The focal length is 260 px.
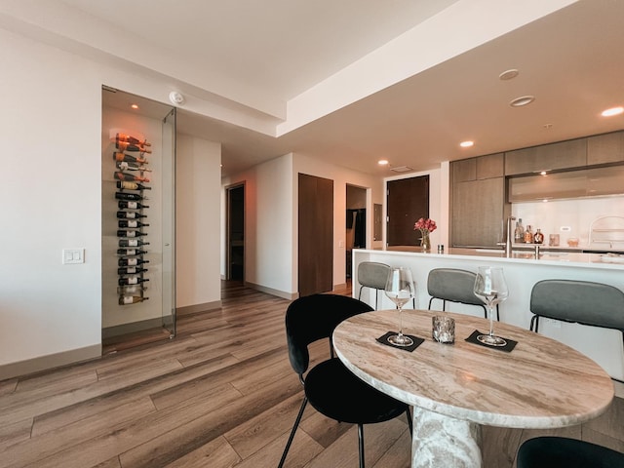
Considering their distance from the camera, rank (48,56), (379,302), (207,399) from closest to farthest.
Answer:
(207,399), (48,56), (379,302)

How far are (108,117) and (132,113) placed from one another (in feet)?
0.84

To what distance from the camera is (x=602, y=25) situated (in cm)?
175

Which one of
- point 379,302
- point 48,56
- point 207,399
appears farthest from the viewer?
point 379,302

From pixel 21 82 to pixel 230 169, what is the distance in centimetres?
367

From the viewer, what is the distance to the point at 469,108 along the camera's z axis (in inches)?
114

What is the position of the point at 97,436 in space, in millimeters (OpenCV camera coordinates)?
(-1283, 1207, 1578)

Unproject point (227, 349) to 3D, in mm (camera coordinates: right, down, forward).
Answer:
(-873, 1197, 2738)

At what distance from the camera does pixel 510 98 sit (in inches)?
106

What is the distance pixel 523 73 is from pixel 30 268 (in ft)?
14.7

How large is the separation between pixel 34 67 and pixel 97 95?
421 mm

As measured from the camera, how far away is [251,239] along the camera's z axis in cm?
559

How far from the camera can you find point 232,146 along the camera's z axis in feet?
14.3

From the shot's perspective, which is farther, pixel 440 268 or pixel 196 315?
pixel 196 315

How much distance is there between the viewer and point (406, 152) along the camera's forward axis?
180 inches

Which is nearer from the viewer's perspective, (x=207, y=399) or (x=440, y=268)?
(x=207, y=399)

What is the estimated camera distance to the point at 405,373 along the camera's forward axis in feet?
2.72

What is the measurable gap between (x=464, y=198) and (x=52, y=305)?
5.80 m

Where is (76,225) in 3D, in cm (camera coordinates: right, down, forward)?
(-216, -8, 243)

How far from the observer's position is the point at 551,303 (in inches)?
75.6

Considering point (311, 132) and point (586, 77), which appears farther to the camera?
point (311, 132)

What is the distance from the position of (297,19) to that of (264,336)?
316cm

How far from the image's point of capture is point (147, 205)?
3.24 metres
